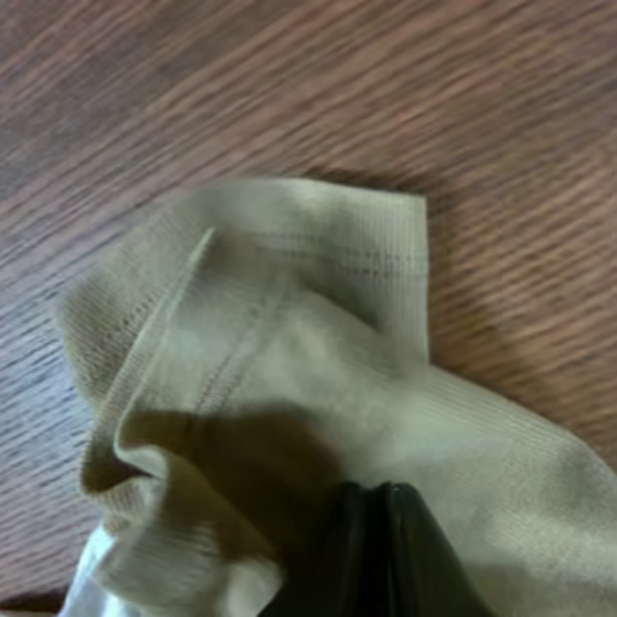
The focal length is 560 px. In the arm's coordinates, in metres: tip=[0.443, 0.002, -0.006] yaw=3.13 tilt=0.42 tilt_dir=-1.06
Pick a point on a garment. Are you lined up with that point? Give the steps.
Garment: pixel (261, 384)
Where the gripper would land: (394, 496)
Offset right in the image ≈ -0.025 m
Offset up in the image ≈ 0.020 m
Image right, in the arm's axes = (cos(yaw), sin(yaw)) = (cos(3.13), sin(3.13)) = (-1.000, 0.012)
Image up, in the arm's axes = (-sin(yaw), cos(yaw)) = (-0.012, -1.000)
Move = offset right * image right + offset up * image up = -0.025 * (-1.000, 0.012) + 0.020 * (-0.012, -1.000) = (0.025, -0.020) m
Goal = tip + move = (0.443, 0.002) + (0.025, -0.020) = (0.468, -0.018) m
Length of the move = sqrt(0.025^2 + (-0.020)^2) = 0.032 m
Lined up (within 0.02 m)? 0.032 >= 0.02, so no
